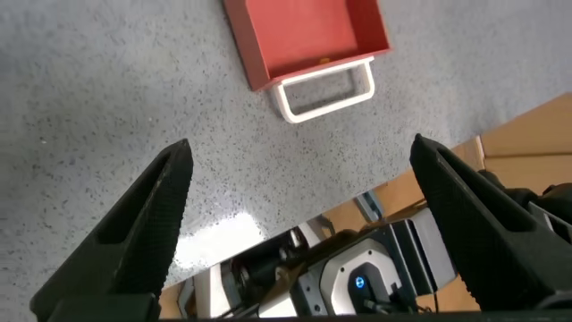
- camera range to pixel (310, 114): 36.7cm.
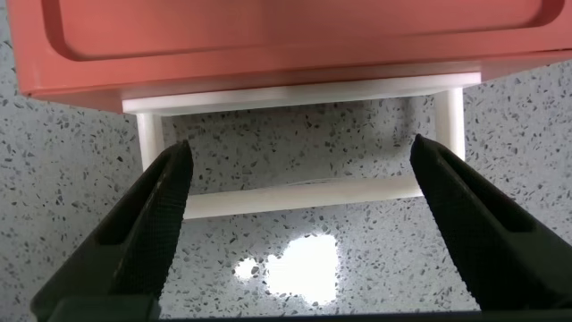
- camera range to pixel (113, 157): 17.0cm.
